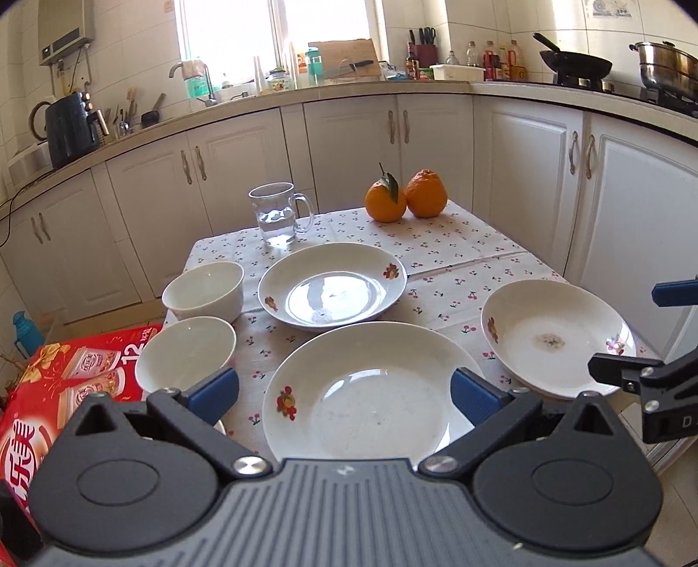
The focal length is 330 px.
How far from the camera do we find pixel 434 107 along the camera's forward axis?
3.837ft

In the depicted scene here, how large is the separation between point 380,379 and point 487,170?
1313 mm

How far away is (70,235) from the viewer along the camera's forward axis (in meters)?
1.037

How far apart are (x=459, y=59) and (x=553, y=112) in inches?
29.10

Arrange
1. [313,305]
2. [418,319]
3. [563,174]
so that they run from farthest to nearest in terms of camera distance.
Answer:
1. [563,174]
2. [313,305]
3. [418,319]

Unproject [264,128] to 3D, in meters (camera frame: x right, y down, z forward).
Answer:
(-0.304, -0.616, 1.082)

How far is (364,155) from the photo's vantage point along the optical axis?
123.0 centimetres

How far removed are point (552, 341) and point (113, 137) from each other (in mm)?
1716

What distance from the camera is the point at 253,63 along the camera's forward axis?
4.121ft

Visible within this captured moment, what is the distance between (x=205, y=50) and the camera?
123.1 cm

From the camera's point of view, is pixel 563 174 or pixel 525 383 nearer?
pixel 525 383

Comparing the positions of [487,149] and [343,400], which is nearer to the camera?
[343,400]

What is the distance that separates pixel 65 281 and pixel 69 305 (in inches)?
5.69

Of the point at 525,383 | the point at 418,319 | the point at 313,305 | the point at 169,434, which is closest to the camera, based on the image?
the point at 169,434

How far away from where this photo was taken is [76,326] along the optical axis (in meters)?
1.245

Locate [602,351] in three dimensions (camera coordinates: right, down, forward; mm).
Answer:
(275, 63, 264)

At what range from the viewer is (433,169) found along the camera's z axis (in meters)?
1.329

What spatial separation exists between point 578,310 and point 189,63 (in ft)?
5.284

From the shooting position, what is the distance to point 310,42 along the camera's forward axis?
4.182 ft

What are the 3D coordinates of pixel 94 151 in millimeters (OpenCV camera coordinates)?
(-972, -549, 888)

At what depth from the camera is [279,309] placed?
0.382 meters

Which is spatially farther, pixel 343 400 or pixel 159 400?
pixel 343 400

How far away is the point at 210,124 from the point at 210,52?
0.705 m
